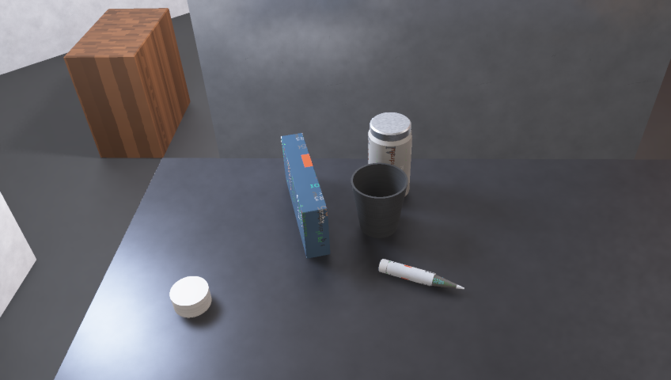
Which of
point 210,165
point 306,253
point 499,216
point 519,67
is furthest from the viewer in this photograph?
point 519,67

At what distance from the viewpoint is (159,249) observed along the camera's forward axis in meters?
0.861

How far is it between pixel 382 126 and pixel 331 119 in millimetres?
535

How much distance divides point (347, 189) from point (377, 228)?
130 millimetres

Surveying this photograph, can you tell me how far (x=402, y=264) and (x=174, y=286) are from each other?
31.2 cm

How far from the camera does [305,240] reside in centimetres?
81.0

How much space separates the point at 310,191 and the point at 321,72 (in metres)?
0.559

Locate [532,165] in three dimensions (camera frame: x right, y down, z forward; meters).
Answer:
(0.340, -0.043, 0.985)

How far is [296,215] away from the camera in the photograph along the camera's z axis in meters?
0.889

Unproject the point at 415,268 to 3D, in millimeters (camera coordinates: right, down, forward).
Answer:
(111, 108, 787)

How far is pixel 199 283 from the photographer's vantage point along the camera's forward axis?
77.3 centimetres

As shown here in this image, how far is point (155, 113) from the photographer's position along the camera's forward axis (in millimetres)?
2435

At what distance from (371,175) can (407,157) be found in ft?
0.210

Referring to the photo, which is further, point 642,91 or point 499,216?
point 642,91

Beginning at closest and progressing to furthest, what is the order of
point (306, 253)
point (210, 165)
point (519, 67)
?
1. point (306, 253)
2. point (210, 165)
3. point (519, 67)

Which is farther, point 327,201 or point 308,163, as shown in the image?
point 327,201

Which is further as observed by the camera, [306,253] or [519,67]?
[519,67]

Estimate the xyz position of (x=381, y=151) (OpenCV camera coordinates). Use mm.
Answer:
(70, -58, 859)

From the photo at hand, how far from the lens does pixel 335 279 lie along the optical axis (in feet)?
2.633

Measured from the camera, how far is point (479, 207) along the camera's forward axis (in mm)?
906

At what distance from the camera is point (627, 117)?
1.328m

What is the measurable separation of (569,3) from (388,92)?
0.416 m

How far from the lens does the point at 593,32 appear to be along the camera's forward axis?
1.203 metres
